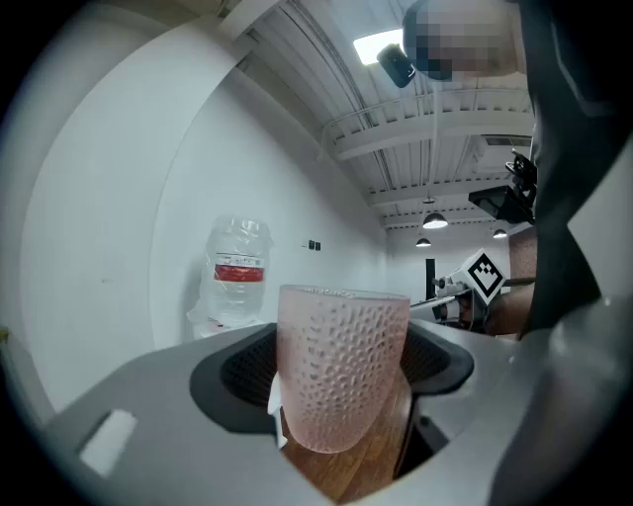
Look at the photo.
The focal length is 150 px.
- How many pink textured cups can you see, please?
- There is one pink textured cup.
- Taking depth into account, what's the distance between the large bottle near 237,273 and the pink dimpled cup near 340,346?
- About 54.1 cm
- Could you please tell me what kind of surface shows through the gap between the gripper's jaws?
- A brown wooden surface
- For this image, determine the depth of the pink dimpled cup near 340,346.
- About 7.2 cm
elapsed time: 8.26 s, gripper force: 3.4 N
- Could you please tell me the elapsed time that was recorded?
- The elapsed time recorded was 8.26 s.
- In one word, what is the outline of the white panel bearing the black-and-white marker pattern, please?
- Square
